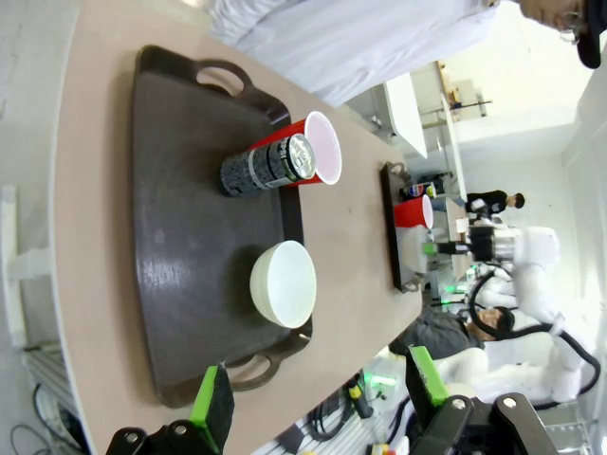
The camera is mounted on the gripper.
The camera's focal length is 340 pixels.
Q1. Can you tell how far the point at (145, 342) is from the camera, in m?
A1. roughly 0.302 m

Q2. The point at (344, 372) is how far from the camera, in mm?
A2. roughly 652 mm

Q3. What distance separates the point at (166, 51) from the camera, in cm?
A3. roughly 32.9 cm

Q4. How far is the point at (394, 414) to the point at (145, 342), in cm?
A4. roughly 115.3 cm

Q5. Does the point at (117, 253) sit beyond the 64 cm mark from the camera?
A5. no

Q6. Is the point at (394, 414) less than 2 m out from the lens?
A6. yes

